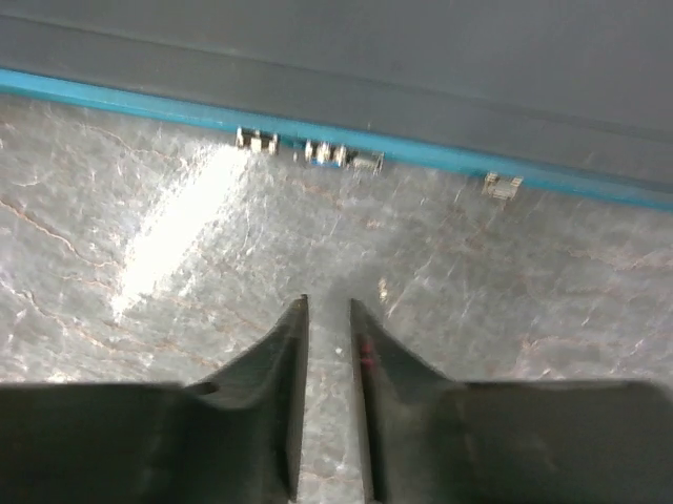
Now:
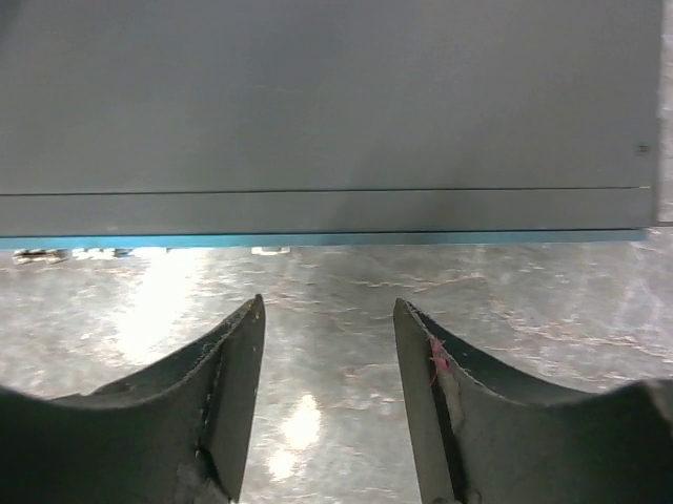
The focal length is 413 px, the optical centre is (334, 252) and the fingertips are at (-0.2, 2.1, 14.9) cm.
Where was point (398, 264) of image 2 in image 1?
[606, 235]
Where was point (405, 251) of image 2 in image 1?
[617, 222]
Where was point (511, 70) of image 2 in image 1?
out of view
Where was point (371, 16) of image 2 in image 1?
out of view
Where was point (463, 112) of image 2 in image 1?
out of view
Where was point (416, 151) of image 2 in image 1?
out of view
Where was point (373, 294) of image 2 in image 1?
[572, 264]
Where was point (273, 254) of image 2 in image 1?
[480, 197]
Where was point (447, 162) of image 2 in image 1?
out of view
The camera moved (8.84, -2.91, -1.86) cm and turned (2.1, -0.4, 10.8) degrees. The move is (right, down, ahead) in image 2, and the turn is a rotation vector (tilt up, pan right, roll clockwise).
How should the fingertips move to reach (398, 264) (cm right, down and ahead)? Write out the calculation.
In image 1: (606, 235)
Lens distortion: small
With the camera's turn undone = (606, 235) rotated by (-2.1, 0.4, -10.8) degrees = (603, 199)
Disparity in x = 603 - 398 = 205 px
Pixels from centre = 603 - 334 = 269 px
Depth = (focal length * move right - pixels from centre * move ahead) / disparity = (413 * 8.84 - 269 * (-1.86)) / 205 = (3650.92 - (-500.34)) / 205 = 4151.26 / 205 = 20.3 cm
Right of the camera = (x - centre x) * depth / focal length = (398 - 334) * 20.3 / 413 = 3.1 cm
Down from the camera = (y - centre y) * depth / focal length = (264 - 252) * 20.3 / 413 = 0.6 cm
Offset = (right, down, depth) - fingertips = (3.1, 0.6, 20.3) - (-0.2, 2.1, 14.9) = (3.3, -1.5, 5.4) cm
Between the fingers? no
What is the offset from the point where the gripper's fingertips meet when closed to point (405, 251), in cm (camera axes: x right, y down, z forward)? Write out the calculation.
In image 1: (617, 222)
Lens distortion: small
With the camera's turn undone = (617, 222) rotated by (-2.1, 0.4, -10.8) degrees = (611, 184)
Disparity in x = 611 - 405 = 206 px
Pixels from centre = 611 - 334 = 277 px
Depth = (focal length * move right - pixels from centre * move ahead) / disparity = (413 * 8.84 - 277 * (-1.86)) / 206 = (3650.92 - (-515.22)) / 206 = 4166.14 / 206 = 20.2 cm
Right of the camera = (x - centre x) * depth / focal length = (405 - 334) * 20.2 / 413 = 3.5 cm
Down from the camera = (y - centre y) * depth / focal length = (251 - 252) * 20.2 / 413 = 0.0 cm
Offset = (right, down, depth) - fingertips = (3.5, 0.0, 20.2) - (-0.2, 2.1, 14.9) = (3.7, -2.1, 5.3) cm
Between the fingers? no
